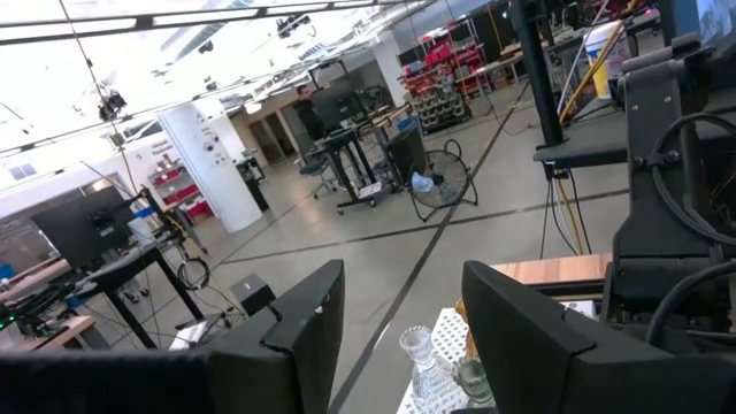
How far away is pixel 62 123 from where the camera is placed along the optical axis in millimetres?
4586

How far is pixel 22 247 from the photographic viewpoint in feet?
13.96

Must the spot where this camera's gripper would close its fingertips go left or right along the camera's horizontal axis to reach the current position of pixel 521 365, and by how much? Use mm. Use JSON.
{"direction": "right", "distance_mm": 20}

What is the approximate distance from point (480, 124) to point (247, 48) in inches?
143.32

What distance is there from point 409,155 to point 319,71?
8.399ft

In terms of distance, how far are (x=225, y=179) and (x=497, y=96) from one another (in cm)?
444.0

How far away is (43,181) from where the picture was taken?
448.7 cm

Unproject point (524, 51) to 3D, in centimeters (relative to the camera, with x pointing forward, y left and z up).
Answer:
(96.5, -40.1, 41.6)

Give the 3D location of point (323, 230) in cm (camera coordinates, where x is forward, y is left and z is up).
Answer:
(443.4, 56.4, -24.0)

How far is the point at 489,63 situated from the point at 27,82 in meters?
5.76

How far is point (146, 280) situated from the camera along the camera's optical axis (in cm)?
492.8

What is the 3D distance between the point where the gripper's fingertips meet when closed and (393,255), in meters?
3.08

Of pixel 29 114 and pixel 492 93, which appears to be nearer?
pixel 29 114

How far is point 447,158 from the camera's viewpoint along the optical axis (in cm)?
346.2

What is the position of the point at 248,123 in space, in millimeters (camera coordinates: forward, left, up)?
(6130, 2017, 1432)

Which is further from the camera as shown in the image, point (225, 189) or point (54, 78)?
point (225, 189)

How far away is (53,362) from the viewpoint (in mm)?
35

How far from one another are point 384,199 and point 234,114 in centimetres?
312.0

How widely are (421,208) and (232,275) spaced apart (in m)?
2.35

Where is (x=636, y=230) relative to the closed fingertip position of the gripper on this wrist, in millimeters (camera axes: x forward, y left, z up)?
(180, -198, 3)

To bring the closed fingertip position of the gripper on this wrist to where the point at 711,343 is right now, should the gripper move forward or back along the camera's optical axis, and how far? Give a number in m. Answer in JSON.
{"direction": "forward", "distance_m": 0.121}

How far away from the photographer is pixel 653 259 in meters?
0.27

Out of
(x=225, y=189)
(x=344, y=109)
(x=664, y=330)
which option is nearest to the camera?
(x=664, y=330)

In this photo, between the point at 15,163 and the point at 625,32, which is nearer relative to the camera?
the point at 625,32

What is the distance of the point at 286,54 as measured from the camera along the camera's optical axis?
5.62 meters

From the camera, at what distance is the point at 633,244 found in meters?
0.29

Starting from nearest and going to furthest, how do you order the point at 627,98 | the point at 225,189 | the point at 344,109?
the point at 627,98 → the point at 344,109 → the point at 225,189
